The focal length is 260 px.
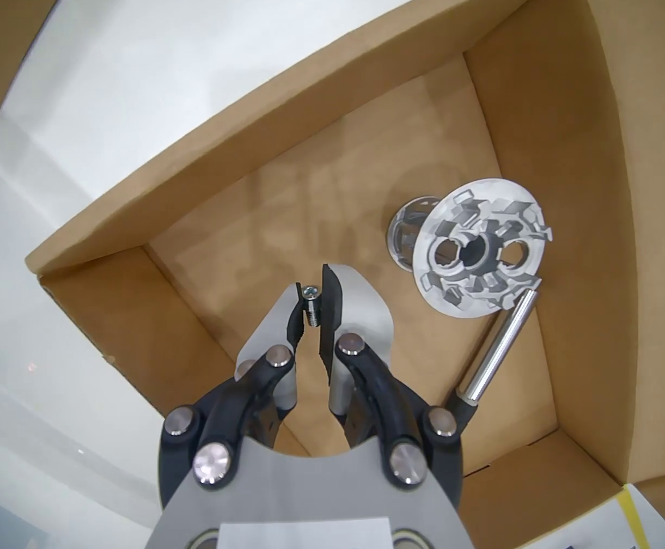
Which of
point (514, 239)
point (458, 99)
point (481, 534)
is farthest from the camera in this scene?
point (481, 534)

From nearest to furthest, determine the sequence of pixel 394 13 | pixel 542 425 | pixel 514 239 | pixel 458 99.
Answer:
pixel 394 13, pixel 514 239, pixel 458 99, pixel 542 425

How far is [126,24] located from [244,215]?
0.111 meters

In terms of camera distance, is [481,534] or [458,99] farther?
[481,534]

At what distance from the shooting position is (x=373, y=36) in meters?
0.065

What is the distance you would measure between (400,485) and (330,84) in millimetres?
107

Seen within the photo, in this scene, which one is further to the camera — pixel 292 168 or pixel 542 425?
pixel 542 425

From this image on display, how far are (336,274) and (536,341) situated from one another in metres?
0.186

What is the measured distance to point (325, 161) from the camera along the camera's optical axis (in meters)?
0.143

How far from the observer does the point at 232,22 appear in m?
0.117

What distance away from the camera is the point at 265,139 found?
0.096m

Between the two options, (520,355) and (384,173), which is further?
(520,355)

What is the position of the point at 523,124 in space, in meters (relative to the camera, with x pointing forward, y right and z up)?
(0.120, 0.093, 0.072)

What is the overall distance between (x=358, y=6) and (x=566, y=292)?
0.642 feet

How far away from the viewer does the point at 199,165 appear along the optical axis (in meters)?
0.080

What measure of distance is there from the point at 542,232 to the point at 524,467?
23.1cm

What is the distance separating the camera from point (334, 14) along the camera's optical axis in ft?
0.398

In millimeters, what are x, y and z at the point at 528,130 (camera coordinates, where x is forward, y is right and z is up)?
(120, 94, 69)

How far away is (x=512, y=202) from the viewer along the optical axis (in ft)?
0.336

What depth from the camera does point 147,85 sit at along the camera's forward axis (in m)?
0.121

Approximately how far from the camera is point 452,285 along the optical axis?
0.114 meters

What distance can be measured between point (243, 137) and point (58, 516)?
39.5 cm

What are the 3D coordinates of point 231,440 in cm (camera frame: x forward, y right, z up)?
(6.2, -2.5, -4.0)
